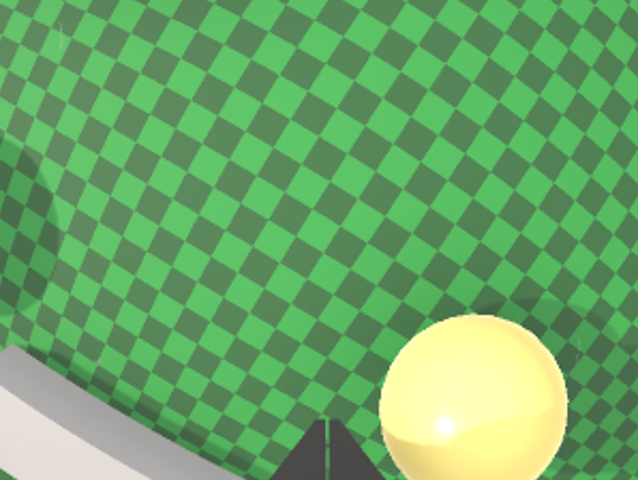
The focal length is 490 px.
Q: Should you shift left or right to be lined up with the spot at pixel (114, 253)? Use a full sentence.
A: Aligning the TCP with the spot at pixel (114, 253) requires a shift to the left.
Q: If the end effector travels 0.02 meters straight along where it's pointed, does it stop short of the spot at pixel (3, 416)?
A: no
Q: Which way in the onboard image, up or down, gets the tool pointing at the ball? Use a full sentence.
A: To point right at the ball, the image-frame shift for the gripper is up.
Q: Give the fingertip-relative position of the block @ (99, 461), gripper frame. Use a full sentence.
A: The end effector reaches the block @ (99, 461) with its fingertips after moving 0.081 meters left, 0.020 meters down and 0.006 meters forward.
